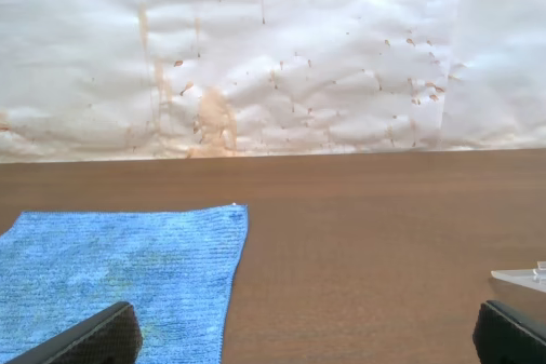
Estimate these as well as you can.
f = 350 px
[request] What's the forward offset of the cloth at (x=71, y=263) from the fingertips along the tool axis? Tell me briefly.
[reply] 214 mm forward.
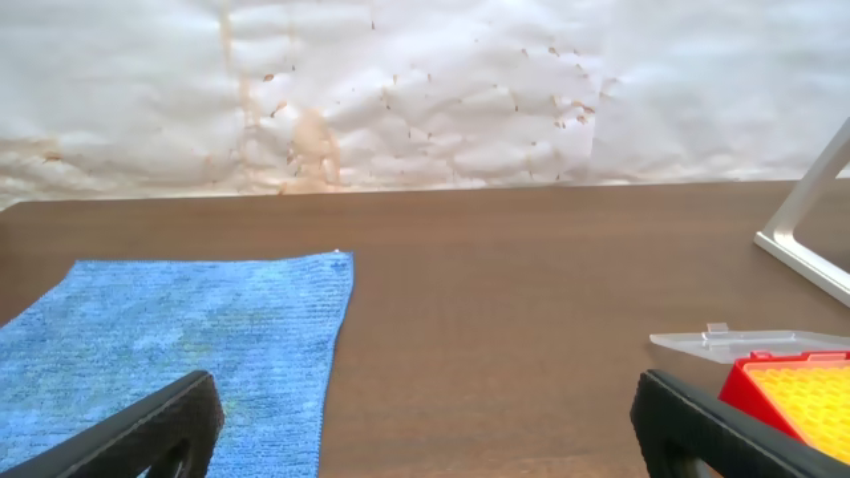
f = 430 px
[request] What's the forward offset of the cloth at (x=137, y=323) from the fingertips along the tool axis? Tell me briefly.
[reply] 214 mm forward.
